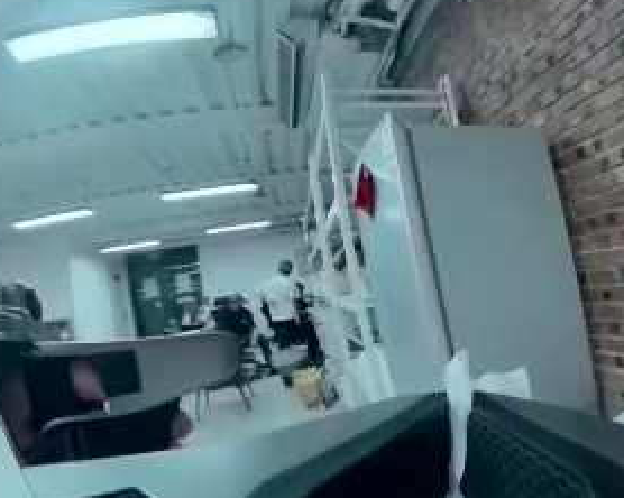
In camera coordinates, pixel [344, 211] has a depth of 134cm.
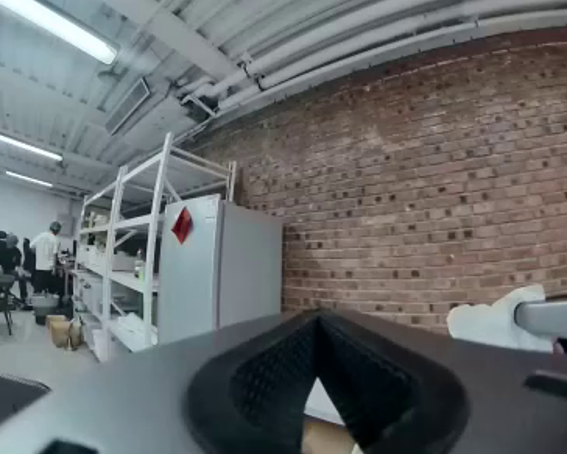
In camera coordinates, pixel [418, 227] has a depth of 109cm.
